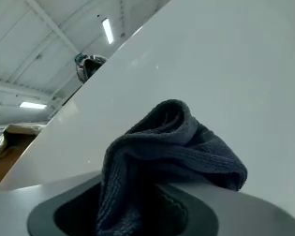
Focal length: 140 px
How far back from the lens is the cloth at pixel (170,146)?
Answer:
roughly 94 millimetres
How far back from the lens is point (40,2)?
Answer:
roughly 1502 millimetres
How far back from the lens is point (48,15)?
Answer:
roughly 1796 millimetres
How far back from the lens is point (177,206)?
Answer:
roughly 75 millimetres
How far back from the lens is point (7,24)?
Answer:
roughly 1338 millimetres
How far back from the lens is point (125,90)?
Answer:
roughly 183 millimetres
